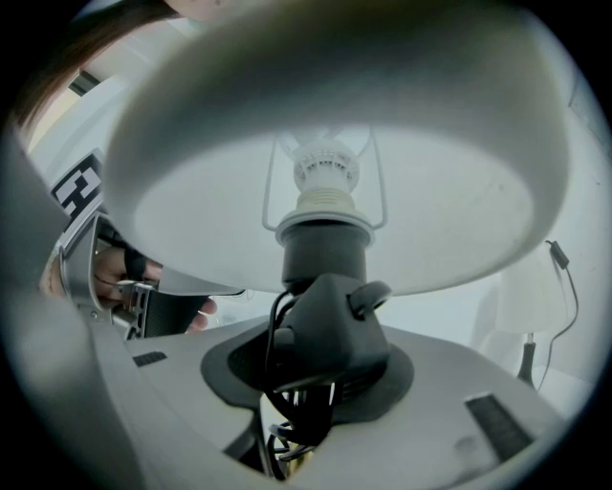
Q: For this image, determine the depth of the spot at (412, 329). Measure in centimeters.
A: The depth is 32.6 centimeters.
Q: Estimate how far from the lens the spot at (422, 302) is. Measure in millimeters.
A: Depth: 330 millimeters.
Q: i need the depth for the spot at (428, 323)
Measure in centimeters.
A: Approximately 30.7 centimeters.
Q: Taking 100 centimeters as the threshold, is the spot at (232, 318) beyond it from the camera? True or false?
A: False.
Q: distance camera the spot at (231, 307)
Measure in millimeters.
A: That's 595 millimeters.
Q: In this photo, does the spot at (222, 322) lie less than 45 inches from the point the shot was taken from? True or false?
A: True.
